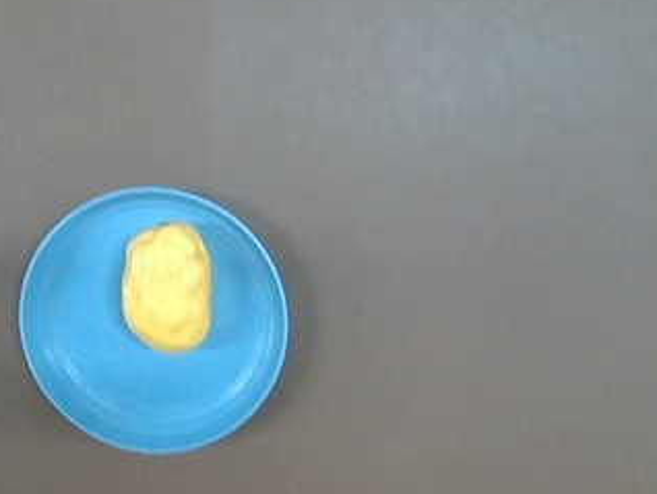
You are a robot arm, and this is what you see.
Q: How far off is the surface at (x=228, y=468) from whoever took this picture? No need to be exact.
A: Somewhere near 61 centimetres.
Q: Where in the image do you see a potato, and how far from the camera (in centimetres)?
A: (x=168, y=292), 53 centimetres
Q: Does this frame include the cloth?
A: No.
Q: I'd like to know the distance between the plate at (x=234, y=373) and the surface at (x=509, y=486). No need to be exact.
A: The distance is about 23 centimetres.
